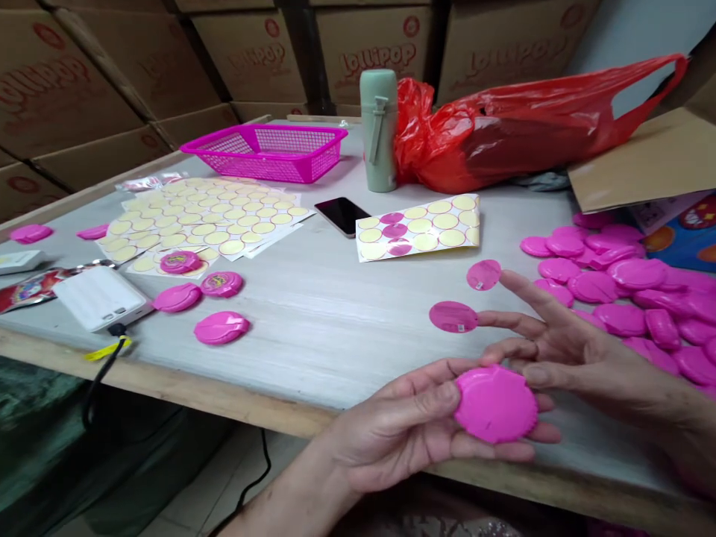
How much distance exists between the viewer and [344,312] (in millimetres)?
319

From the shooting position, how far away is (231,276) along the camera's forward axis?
370mm

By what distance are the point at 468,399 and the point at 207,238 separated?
48.9cm

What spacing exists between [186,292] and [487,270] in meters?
0.394

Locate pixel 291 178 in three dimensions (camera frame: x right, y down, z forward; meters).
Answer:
(-0.157, -0.287, 0.586)

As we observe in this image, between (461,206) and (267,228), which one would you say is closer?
(461,206)

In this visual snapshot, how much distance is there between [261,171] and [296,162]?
119 millimetres

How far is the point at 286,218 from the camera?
0.480 meters

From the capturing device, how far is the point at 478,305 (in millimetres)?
298

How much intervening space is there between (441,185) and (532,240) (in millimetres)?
239

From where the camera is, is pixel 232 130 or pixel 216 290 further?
pixel 232 130

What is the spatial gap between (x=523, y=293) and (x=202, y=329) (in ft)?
1.180

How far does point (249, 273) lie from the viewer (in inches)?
15.53

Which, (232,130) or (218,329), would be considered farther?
(232,130)

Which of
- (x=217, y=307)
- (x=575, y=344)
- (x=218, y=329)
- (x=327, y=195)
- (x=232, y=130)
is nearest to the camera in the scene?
(x=575, y=344)

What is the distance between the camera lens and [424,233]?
14.51 inches

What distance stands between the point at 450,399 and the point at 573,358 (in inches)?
4.54

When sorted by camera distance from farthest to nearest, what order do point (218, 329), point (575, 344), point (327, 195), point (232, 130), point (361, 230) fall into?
point (232, 130)
point (327, 195)
point (361, 230)
point (218, 329)
point (575, 344)

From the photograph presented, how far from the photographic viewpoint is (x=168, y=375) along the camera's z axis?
271 mm

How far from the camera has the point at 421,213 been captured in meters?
0.401

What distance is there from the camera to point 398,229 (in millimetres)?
393

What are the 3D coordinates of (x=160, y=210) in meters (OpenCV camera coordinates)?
(-0.395, -0.157, 0.521)

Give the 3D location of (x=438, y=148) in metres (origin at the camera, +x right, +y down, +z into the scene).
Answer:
(0.150, -0.297, 0.424)
